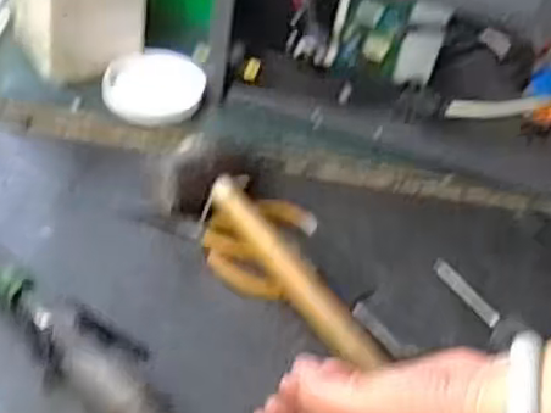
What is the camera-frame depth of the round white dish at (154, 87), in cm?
82.3
